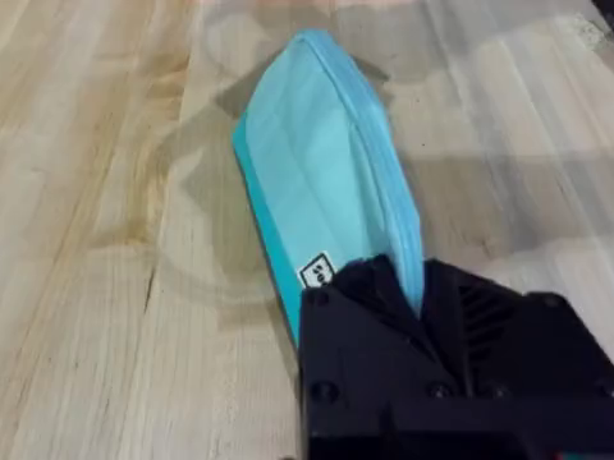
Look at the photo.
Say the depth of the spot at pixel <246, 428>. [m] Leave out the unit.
0.24

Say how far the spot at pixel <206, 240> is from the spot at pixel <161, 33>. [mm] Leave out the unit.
250

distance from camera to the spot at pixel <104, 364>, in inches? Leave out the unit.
10

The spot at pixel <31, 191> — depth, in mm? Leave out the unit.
332

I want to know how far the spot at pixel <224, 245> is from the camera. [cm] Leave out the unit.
30

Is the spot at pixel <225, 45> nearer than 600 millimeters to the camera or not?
yep

